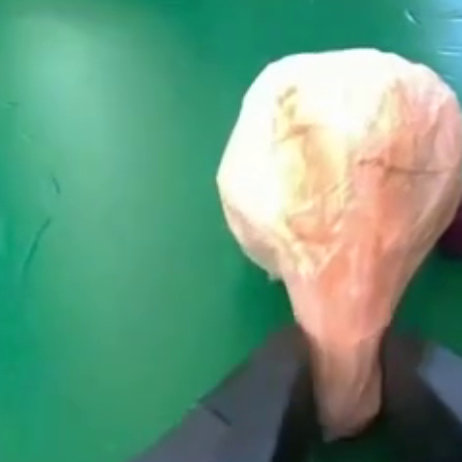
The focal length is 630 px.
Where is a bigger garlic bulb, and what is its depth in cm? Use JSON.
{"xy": [341, 171], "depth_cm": 9.5}
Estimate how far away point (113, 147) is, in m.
0.161
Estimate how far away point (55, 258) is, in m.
0.134
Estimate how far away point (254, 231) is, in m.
0.103
